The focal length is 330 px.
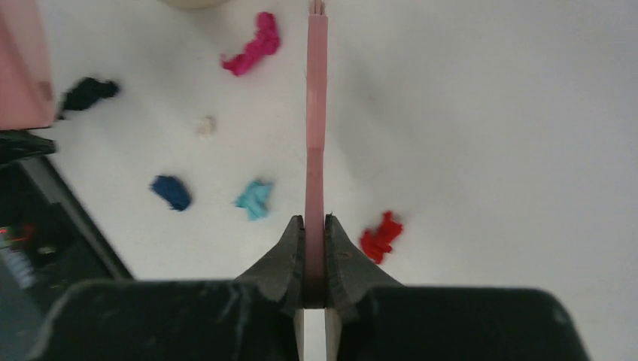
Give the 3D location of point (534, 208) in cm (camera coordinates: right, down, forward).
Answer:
(24.5, 2.9, 36.8)

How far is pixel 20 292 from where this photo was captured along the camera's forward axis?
0.495 metres

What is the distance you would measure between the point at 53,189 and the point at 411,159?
0.516m

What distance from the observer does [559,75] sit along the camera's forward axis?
354 mm

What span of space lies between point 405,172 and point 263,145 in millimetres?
182

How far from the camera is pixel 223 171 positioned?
1.418ft

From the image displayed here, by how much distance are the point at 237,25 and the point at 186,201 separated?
9.50 inches

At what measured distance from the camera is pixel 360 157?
0.399m

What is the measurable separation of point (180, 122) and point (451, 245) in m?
0.383

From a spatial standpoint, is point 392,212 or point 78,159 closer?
point 392,212

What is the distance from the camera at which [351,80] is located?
39.6cm

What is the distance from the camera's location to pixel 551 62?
355 mm

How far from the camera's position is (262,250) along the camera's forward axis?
42.8 cm

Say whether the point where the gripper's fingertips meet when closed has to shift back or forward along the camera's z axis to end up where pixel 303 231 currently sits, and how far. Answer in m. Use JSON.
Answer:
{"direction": "back", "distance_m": 0.029}

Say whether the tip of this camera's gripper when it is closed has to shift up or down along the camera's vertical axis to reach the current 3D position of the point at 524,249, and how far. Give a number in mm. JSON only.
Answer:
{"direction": "down", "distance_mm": 58}

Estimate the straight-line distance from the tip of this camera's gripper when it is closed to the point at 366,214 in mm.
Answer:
260

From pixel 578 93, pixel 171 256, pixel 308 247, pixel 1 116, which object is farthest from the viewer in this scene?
pixel 171 256

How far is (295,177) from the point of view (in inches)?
16.39

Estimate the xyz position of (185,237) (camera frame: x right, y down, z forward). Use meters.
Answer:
(-0.185, 0.074, 0.445)

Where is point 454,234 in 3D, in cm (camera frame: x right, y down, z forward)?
(16.0, 6.0, 38.5)

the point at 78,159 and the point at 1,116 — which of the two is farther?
the point at 78,159

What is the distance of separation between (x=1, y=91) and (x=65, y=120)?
33.8cm

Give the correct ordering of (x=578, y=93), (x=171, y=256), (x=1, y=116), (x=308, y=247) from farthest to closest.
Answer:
1. (x=171, y=256)
2. (x=578, y=93)
3. (x=1, y=116)
4. (x=308, y=247)

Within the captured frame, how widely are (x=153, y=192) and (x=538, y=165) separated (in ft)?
1.601

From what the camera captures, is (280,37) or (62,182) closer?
(280,37)

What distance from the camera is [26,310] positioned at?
494mm

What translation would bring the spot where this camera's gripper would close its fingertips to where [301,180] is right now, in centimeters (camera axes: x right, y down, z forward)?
(-2.2, -2.2, 26.5)
